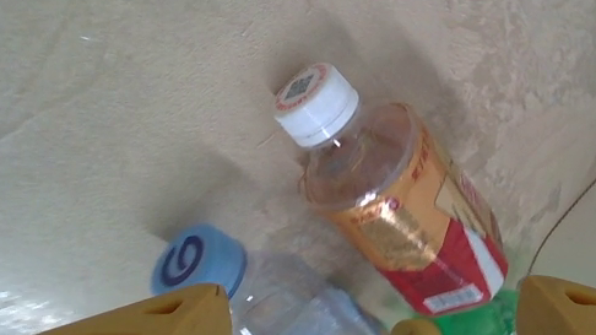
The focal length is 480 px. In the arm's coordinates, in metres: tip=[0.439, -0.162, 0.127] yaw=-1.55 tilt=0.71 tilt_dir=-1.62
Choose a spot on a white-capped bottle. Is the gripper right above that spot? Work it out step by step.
White-capped bottle: pixel (395, 201)
Going straight down, the gripper lands at: (165, 109)
Gap right in the picture ~ 0.058 m
Gap up in the picture ~ -0.036 m
Picture right, in the arm's axes = (cos(yaw), sin(yaw)) = (cos(-1.55), sin(-1.55)) = (0.021, -1.000)
Picture up, in the arm's axes = (-sin(yaw), cos(yaw)) = (1.000, 0.021)
Move = gap right * picture right + gap up * picture up = 0.058 * (0.021, -1.000) + (-0.036) * (1.000, 0.021) = (-0.035, -0.059) m
Goal = tip + move = (0.439, -0.162) + (-0.035, -0.059) = (0.404, -0.221) m
Distance to move = sqrt((-0.035)**2 + (-0.059)**2) = 0.069 m
Lined up (within 0.02 m)? 0.069 >= 0.02, so no
